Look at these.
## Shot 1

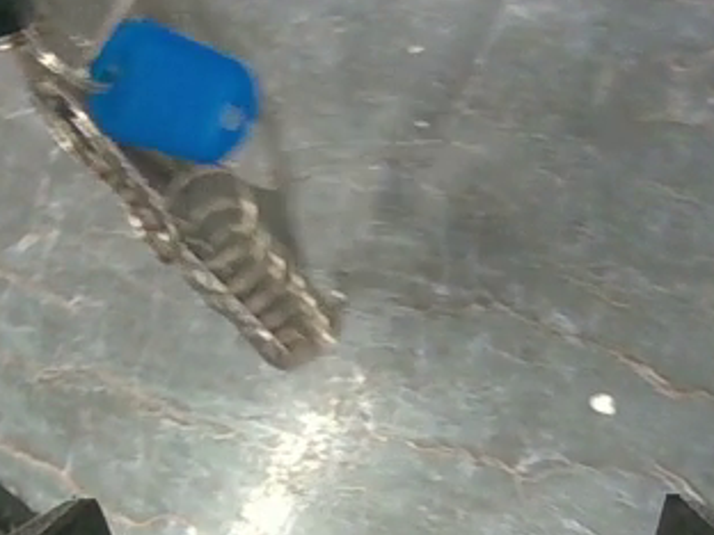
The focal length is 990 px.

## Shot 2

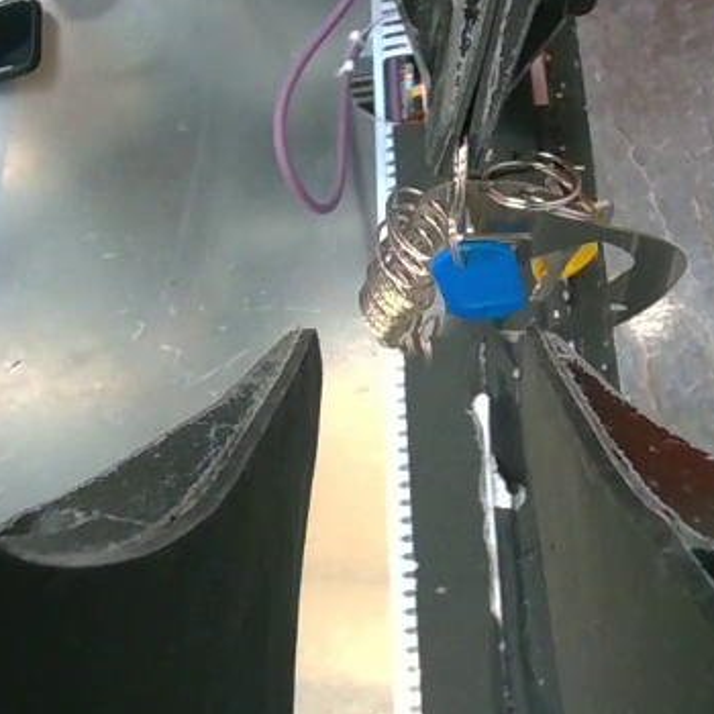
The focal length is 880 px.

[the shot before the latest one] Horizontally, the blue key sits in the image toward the left.
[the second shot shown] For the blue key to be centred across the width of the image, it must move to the left.
